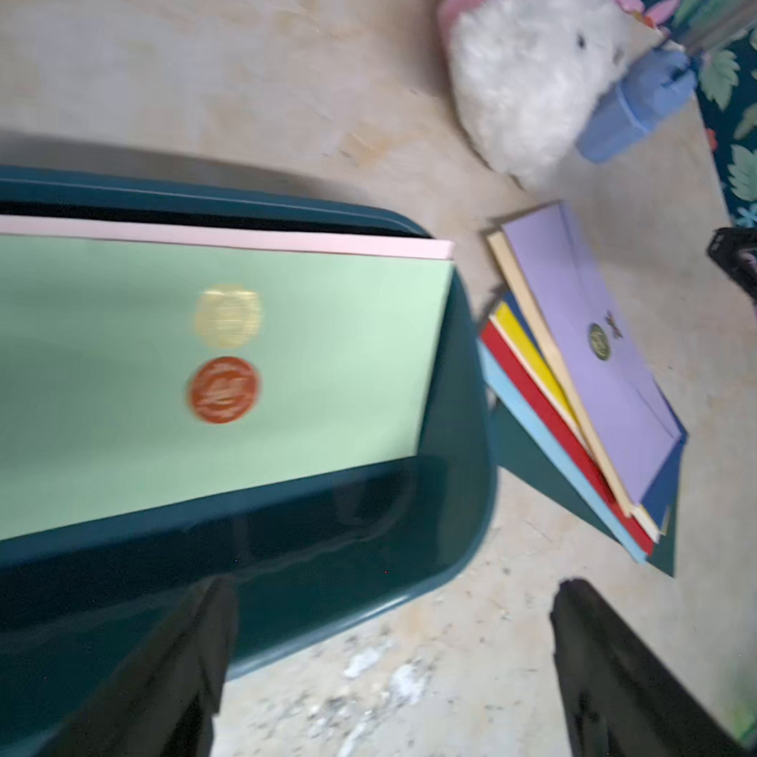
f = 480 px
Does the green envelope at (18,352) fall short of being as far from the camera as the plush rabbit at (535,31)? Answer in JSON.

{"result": "yes"}

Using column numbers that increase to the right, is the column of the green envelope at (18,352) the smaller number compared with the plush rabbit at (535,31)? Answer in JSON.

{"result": "yes"}

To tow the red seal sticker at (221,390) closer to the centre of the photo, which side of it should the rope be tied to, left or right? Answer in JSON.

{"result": "right"}

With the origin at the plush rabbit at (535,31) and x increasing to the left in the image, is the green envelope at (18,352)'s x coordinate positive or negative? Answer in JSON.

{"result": "positive"}

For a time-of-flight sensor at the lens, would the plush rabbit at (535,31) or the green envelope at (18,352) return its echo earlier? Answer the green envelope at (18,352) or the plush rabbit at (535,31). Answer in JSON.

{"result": "the green envelope"}

